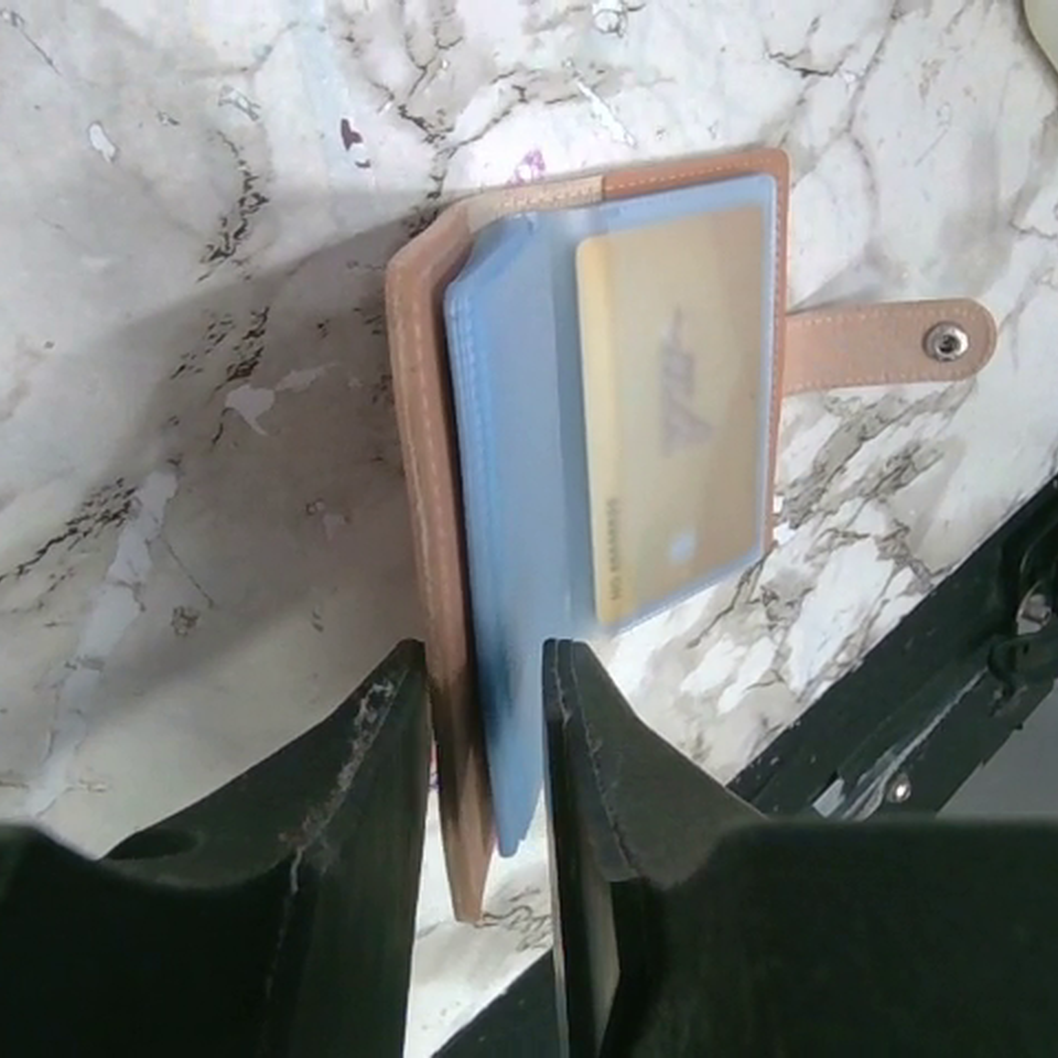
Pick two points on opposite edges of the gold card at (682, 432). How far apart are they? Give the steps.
True size ≈ 8.5 cm
Opposite edges: (672, 222), (691, 590)
Size in the image = √((691 − 672)² + (590 − 222)²) = 368 px
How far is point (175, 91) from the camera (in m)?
0.136
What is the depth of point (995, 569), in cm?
38.0
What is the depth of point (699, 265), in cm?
19.8
